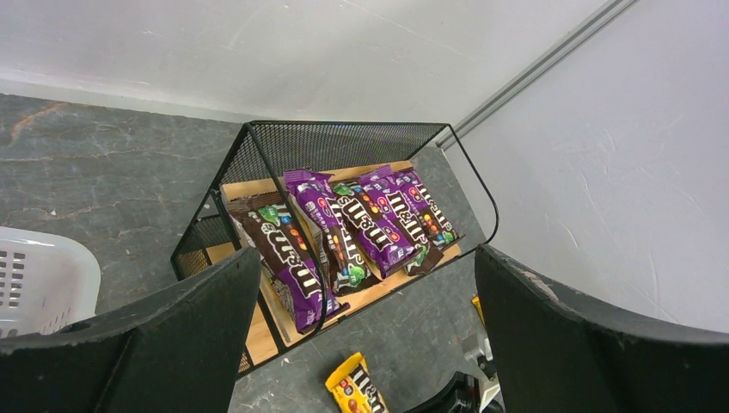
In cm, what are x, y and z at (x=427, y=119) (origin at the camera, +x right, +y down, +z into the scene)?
(13.7, -21.2, 88.6)

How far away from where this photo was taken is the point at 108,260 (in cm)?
39.5

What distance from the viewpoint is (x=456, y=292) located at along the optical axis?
727mm

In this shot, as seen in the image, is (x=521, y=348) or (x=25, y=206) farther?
(x=25, y=206)

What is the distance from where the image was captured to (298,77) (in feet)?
1.997

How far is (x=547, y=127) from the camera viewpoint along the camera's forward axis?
0.824 meters

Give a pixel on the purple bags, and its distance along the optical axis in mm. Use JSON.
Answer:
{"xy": [343, 232], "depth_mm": 352}

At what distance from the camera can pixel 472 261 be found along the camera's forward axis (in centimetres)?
81.2

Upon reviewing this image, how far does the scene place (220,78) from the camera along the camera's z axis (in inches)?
21.59

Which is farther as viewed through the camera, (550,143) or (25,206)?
(550,143)

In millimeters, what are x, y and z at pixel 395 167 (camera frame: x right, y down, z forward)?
(34, -53, 492)

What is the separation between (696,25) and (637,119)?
16.9 centimetres

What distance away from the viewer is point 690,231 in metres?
0.651

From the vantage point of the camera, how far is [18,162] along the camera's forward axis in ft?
1.272

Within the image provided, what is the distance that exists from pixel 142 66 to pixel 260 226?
33.9cm

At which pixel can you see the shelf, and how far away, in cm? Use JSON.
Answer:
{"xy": [343, 142], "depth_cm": 37.2}

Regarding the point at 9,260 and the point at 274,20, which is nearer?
the point at 9,260

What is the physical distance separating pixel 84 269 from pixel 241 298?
9.65 inches

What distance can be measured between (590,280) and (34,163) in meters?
0.924
